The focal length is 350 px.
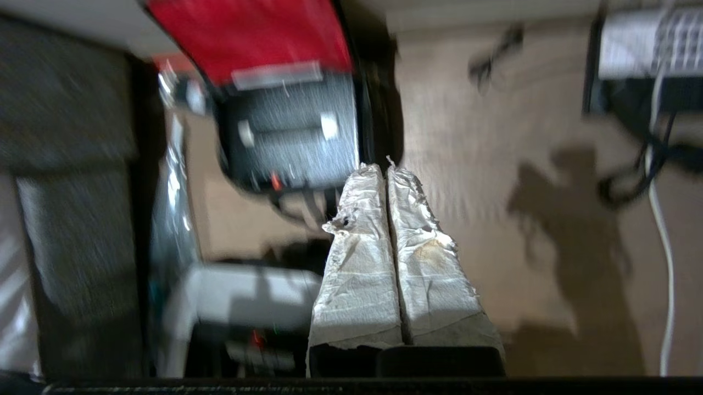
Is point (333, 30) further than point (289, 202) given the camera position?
No

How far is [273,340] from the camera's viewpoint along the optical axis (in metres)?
0.590

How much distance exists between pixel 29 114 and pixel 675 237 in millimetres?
1171

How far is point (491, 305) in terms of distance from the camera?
73.1cm

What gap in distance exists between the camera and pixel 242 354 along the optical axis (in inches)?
24.28

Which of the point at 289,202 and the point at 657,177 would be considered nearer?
the point at 657,177

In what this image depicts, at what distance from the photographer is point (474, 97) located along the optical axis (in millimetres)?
689

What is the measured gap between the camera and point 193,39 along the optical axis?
61.3cm

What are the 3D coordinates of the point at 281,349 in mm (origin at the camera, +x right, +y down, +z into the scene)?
(-118, 250, 589)

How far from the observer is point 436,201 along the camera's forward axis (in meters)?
0.739

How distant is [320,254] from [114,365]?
1.813ft

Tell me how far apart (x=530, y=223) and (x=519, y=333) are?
0.231 metres

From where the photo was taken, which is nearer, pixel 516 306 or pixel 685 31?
pixel 685 31

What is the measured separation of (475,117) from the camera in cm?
69.3

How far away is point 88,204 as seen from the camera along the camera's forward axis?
2.510 feet

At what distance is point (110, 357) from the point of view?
82.1 centimetres

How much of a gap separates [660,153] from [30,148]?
107.9 cm

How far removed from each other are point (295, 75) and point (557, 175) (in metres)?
0.518

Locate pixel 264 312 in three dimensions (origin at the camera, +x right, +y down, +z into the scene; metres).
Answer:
(-0.145, 0.187, 0.585)

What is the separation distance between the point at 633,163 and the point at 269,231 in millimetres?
755

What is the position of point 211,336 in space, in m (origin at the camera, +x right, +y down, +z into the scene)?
(-0.251, 0.242, 0.628)
